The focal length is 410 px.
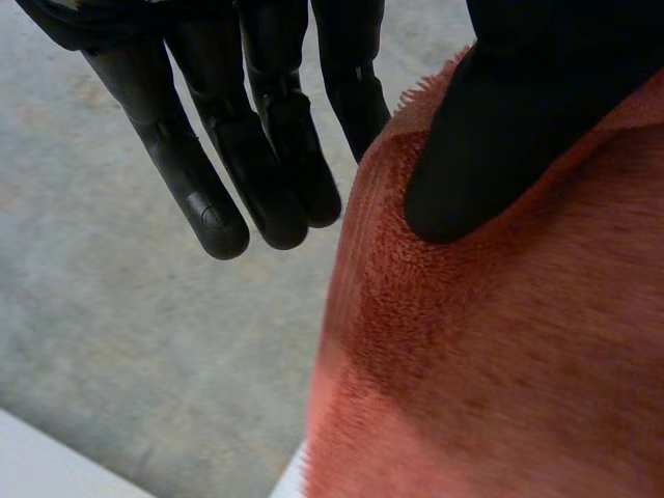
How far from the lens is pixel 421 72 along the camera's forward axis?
49.7cm

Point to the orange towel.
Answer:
[489,374]

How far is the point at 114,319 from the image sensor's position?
17.07 inches

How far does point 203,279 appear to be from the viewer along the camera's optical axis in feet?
1.470

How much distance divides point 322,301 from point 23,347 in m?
0.316

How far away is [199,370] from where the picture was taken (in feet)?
1.454

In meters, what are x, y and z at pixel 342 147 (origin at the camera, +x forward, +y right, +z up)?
(0.477, 0.011, 0.123)

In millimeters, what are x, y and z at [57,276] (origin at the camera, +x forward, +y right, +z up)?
(428, -292, -25)

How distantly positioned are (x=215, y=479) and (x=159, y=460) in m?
0.064

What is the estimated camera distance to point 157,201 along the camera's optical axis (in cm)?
44.5

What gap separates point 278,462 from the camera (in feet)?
1.478

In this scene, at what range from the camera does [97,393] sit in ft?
1.404

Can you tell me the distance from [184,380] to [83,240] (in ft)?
0.608

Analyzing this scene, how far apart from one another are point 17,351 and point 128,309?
116 mm

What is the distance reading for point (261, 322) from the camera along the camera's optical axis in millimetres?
455
